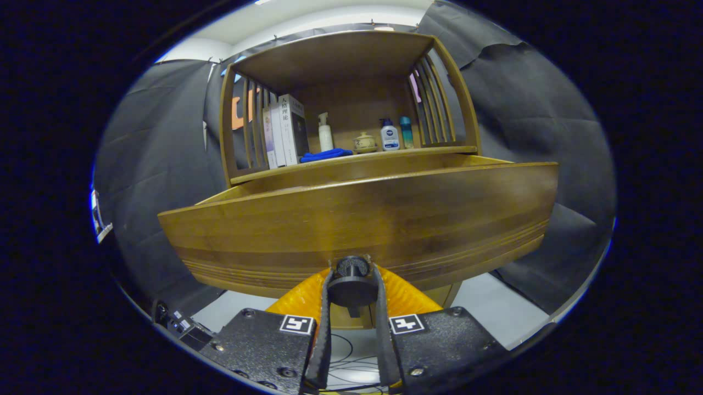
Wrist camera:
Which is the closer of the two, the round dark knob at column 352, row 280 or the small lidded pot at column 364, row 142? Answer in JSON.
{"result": "round dark knob"}

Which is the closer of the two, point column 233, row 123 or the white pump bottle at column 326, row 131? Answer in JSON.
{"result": "white pump bottle at column 326, row 131"}

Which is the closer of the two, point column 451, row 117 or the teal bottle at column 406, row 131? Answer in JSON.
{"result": "point column 451, row 117"}

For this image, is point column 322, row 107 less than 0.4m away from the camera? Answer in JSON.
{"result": false}

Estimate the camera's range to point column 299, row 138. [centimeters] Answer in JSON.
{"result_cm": 51.7}

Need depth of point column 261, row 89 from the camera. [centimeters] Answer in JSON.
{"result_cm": 41.0}

